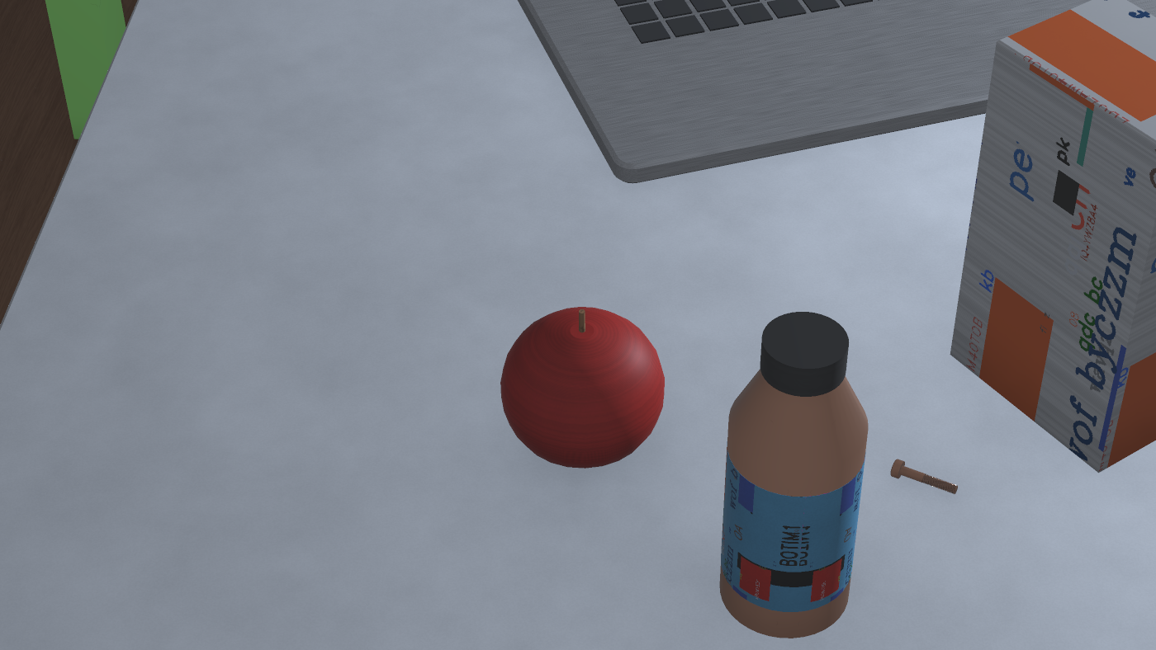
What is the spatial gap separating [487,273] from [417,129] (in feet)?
0.393

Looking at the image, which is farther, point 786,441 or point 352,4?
point 352,4

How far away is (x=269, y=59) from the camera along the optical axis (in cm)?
107.1

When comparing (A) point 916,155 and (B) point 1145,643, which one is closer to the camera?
(B) point 1145,643

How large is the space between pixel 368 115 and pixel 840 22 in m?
0.252

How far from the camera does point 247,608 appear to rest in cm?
78.5

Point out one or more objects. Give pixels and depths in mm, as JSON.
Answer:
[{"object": "bolt", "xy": [921, 477], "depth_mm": 828}]

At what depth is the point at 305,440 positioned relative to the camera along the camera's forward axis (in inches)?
33.65

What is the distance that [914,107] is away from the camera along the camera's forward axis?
1013mm

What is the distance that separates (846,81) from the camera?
3.381 feet

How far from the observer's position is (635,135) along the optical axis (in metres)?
0.997

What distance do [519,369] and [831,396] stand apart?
0.152 metres

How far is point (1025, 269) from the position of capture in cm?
82.4

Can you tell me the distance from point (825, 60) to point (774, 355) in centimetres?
37.9

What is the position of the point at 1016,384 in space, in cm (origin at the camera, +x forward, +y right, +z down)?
(85.9, 18.4, 2.5)

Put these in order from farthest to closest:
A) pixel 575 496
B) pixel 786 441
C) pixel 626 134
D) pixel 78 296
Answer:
pixel 626 134, pixel 78 296, pixel 575 496, pixel 786 441

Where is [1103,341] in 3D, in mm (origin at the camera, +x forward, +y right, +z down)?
(800, 206, 6)

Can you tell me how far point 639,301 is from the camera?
3.021ft
